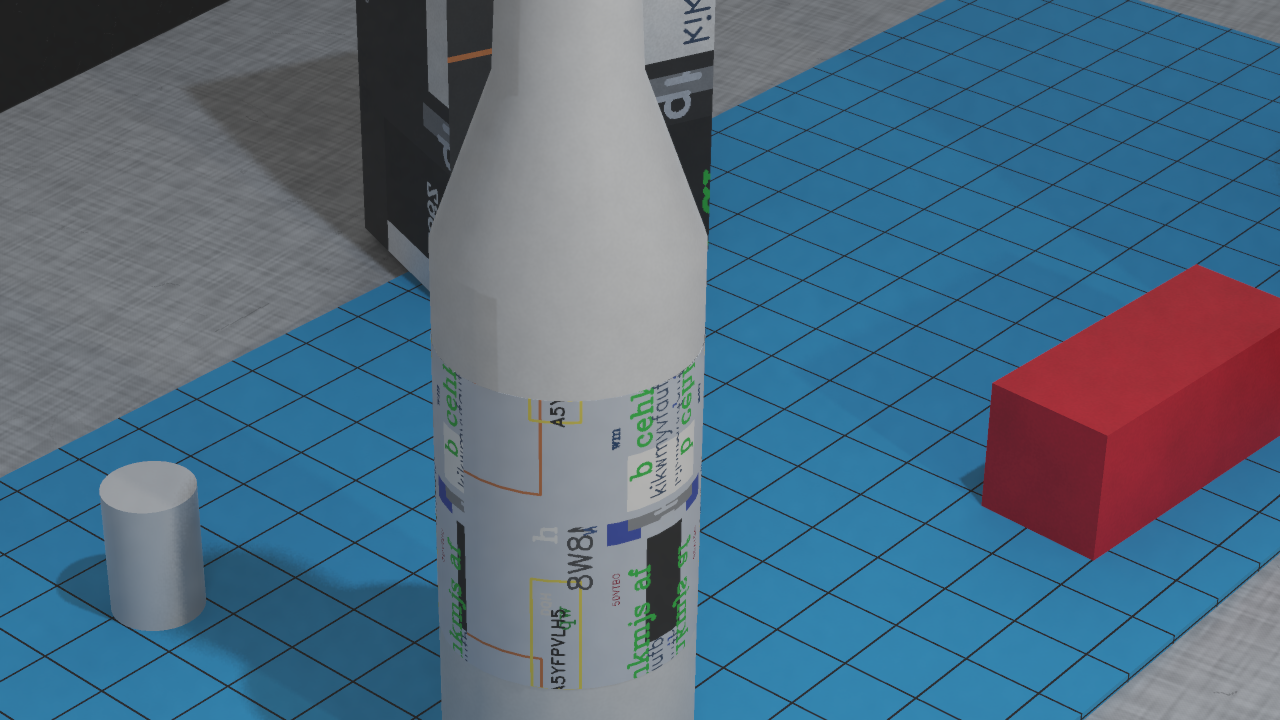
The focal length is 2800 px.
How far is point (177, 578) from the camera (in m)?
0.704
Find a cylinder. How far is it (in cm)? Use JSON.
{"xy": [153, 545], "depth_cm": 69.7}
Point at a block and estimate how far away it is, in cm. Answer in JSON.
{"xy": [1135, 412], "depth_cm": 73.3}
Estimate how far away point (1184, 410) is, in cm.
74.9
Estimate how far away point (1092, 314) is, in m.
0.858
